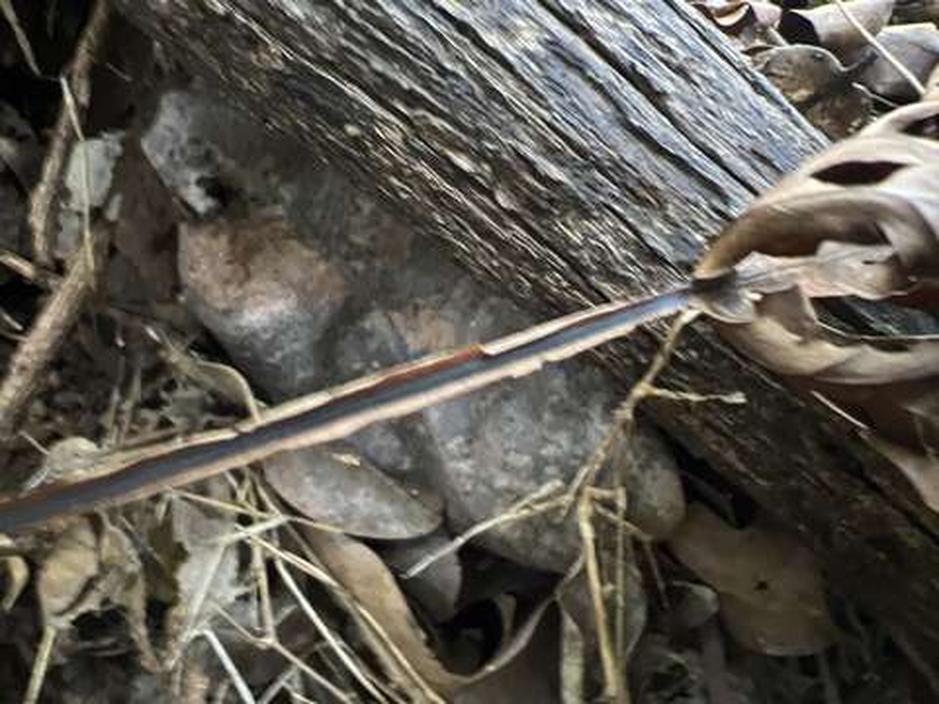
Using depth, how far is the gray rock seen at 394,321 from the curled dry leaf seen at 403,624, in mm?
85 mm
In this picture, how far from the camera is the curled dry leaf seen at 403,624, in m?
0.565 m
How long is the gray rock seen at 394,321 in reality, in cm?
18.2 cm
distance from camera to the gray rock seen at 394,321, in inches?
22.9 in
